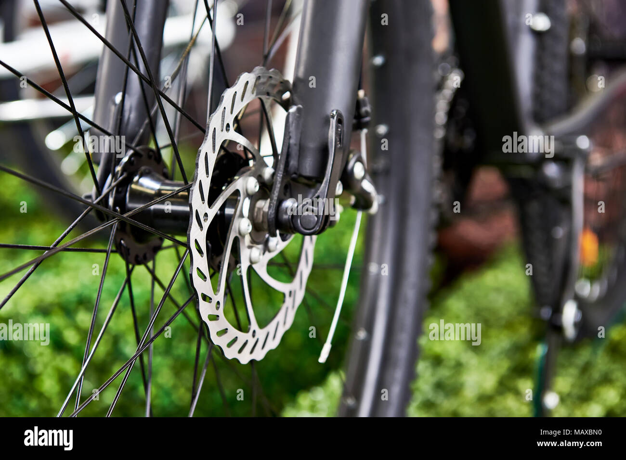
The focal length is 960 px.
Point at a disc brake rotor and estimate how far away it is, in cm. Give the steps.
Location: (240, 227)
Endpoints: (238, 79), (245, 362)
Apparent span = √((245 − 238)² + (362 − 79)²) = 283 px
Actual span ≈ 15.7 cm
Depth = focal length × actual span ÷ apparent span = 960 × 15.7 ÷ 283 = 53.3 cm
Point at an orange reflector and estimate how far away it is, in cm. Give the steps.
Location: (588, 248)
Endpoints: (588, 228), (589, 266)
Apparent span = √((589 − 588)² + (266 − 228)²) = 38 px
Actual span ≈ 5.1 cm
Depth = focal length × actual span ÷ apparent span = 960 × 5.1 ÷ 38 = 128.8 cm
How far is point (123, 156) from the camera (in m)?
0.57
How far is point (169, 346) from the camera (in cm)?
102.6
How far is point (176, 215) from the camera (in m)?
0.54
